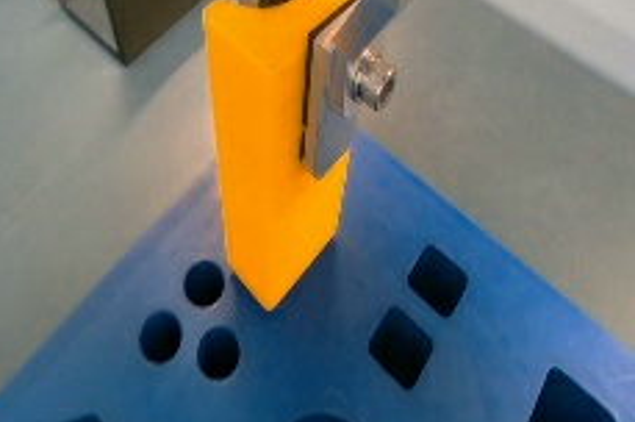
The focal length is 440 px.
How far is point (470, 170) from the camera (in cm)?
29.7
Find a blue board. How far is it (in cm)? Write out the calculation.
Position in the image: (417, 351)
Endpoints: (42, 349), (625, 349)
Span in pixels = 625 - 42 = 583 px
True span ≈ 25.7 cm
Distance = focal length · true span / span in pixels = 440 · 25.7 / 583 = 19.4 cm
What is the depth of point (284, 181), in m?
0.15
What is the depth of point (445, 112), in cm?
32.0
